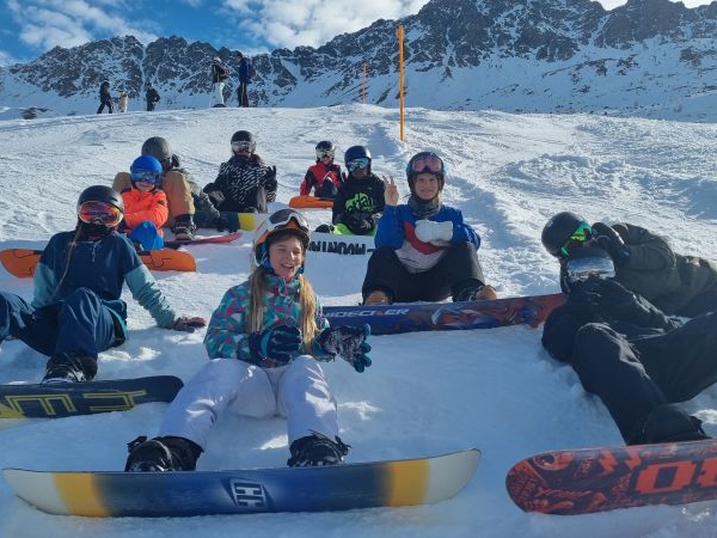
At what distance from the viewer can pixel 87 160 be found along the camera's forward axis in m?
11.3

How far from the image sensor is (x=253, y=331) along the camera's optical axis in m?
3.07

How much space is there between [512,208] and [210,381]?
7.50m

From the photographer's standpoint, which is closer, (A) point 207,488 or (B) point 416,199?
(A) point 207,488

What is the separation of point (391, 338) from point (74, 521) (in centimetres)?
256

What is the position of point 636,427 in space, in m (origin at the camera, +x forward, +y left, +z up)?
(2.36, -1.14, -0.65)

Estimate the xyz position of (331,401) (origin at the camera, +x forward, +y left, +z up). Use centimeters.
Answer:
(277, 13, -65)

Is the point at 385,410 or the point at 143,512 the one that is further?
the point at 385,410

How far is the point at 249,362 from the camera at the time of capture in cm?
300

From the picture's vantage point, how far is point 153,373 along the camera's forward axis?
364 centimetres

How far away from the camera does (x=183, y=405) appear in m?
2.55

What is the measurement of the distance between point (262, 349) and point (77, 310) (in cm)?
140

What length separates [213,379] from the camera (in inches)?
108

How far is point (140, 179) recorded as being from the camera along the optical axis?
21.2 feet

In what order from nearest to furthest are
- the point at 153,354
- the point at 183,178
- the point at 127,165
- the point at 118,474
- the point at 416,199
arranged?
the point at 118,474, the point at 153,354, the point at 416,199, the point at 183,178, the point at 127,165

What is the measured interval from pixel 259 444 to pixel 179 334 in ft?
5.65

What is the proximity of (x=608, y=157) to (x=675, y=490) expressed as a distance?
42.9 feet

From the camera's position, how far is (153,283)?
4.12m

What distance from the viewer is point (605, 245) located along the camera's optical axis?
3.61m

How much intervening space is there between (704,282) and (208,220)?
618 cm

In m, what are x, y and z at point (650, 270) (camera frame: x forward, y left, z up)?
(3.67, -1.87, -0.01)

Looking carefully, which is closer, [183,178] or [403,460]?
[403,460]

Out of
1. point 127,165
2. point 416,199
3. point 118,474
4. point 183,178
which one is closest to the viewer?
point 118,474
